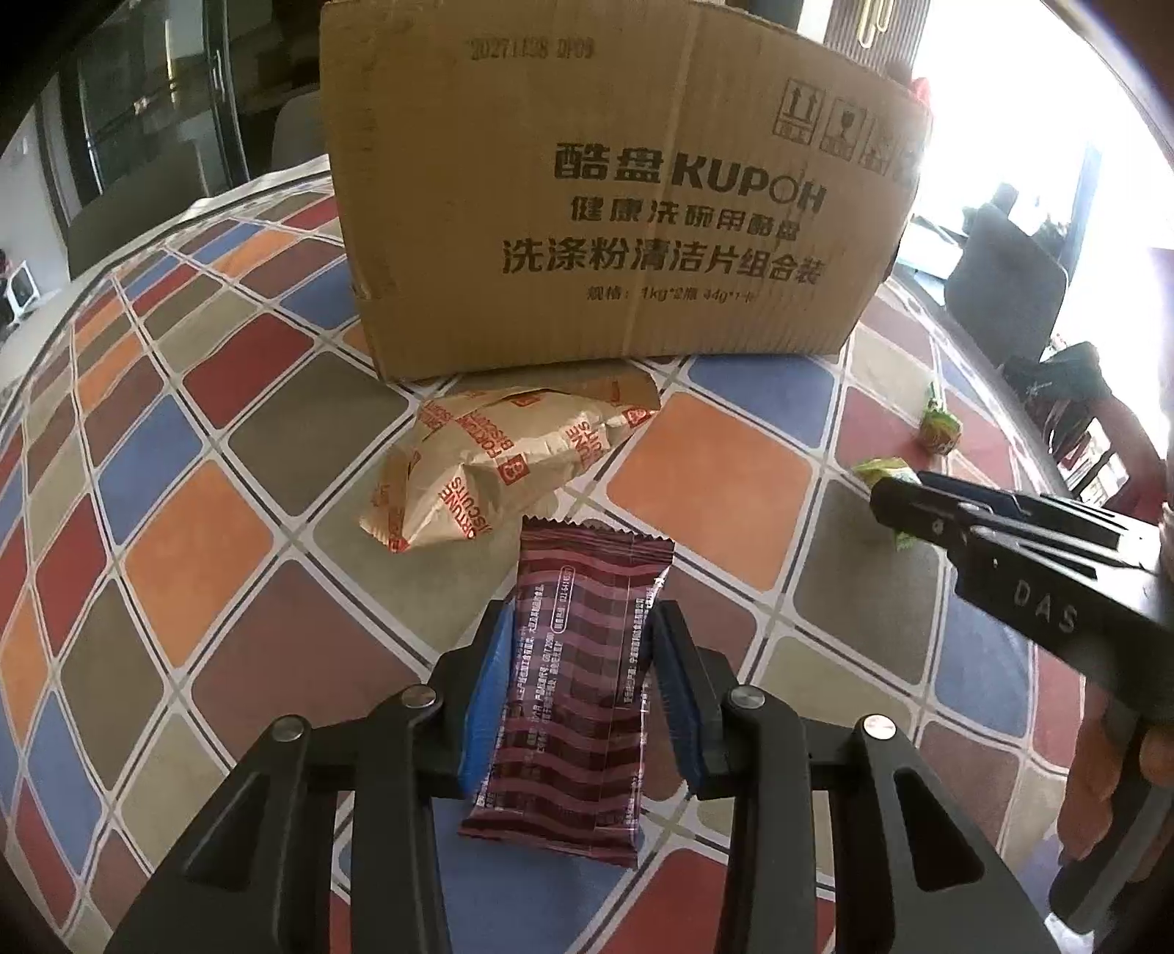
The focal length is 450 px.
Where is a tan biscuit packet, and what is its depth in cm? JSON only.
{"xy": [478, 459], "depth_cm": 10.3}
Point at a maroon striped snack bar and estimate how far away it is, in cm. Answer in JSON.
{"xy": [560, 787], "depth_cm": 9.4}
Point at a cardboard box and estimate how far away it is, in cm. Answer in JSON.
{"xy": [560, 180], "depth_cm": 10.9}
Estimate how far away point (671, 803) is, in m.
0.102
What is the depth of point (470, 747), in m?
0.068
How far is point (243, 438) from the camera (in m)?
0.151
